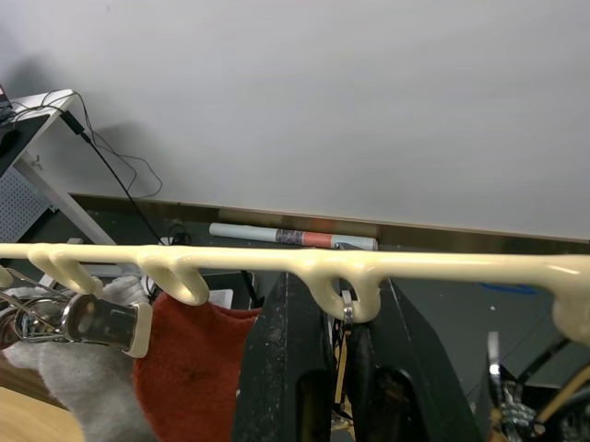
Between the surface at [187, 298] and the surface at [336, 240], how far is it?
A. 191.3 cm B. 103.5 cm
B. 103.5 cm
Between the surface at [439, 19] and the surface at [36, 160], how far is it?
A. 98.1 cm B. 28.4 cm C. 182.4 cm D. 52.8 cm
A. 98.1 cm
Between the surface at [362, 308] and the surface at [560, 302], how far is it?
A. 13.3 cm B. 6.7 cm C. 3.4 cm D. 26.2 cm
C. 3.4 cm
